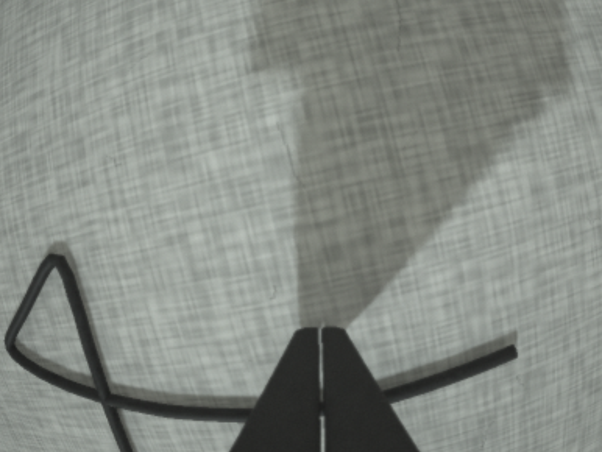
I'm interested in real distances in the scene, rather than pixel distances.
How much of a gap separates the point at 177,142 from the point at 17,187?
71mm

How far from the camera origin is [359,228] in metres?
0.10

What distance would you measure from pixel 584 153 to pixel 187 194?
0.410ft

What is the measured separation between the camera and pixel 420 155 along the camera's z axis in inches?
3.95

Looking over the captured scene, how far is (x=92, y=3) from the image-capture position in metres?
0.10

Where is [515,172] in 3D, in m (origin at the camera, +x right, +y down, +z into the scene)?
(0.063, -0.015, 0.098)

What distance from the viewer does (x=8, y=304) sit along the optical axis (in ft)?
0.39

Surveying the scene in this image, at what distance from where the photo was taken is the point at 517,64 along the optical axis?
9.5cm

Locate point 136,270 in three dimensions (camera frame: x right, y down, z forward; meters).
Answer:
(-0.052, 0.015, 0.111)

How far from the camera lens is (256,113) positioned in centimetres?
10.3

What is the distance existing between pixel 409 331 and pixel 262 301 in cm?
4.4

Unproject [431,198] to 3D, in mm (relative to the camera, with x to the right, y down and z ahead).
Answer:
(36, -7, 101)

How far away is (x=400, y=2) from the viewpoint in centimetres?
9.7

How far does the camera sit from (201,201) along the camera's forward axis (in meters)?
0.11

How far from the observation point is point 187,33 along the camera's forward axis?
10.3 cm
